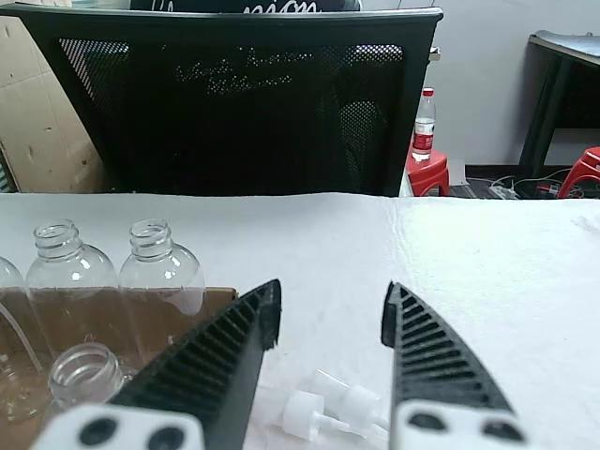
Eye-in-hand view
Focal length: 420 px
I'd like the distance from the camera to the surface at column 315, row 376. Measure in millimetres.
278 millimetres.
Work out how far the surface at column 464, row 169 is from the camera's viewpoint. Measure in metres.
Looks like 2.200 metres.
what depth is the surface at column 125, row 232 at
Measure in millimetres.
It's roughly 437 millimetres from the lens.
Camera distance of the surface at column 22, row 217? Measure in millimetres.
Roughly 462 millimetres.
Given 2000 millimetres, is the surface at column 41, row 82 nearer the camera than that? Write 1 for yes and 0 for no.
1
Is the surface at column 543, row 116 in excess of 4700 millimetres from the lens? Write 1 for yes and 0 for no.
0
